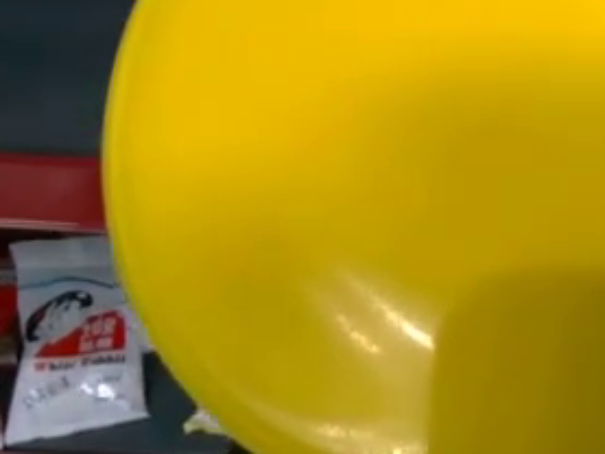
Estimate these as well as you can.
Estimate how far from the lens the spot at pixel (195, 433) is.
A. 0.75 meters B. 3.77 meters C. 2.20 meters D. 1.28 meters
Answer: A.
Could you figure out which of the spot at pixel (57, 389) and the spot at pixel (66, 138) is farther away?
A. the spot at pixel (57, 389) B. the spot at pixel (66, 138)
Answer: A.
Depth of the spot at pixel (75, 132) from the viewer?
A. 1.41 meters B. 0.42 meters C. 0.77 meters D. 0.23 meters
Answer: B.
Of the two, the spot at pixel (114, 376) and the spot at pixel (16, 103), which is closest to the camera?
A. the spot at pixel (114, 376) B. the spot at pixel (16, 103)
Answer: B.
Depth estimate for the spot at pixel (9, 169), please.
A. 0.42 meters B. 0.79 meters
Answer: A.
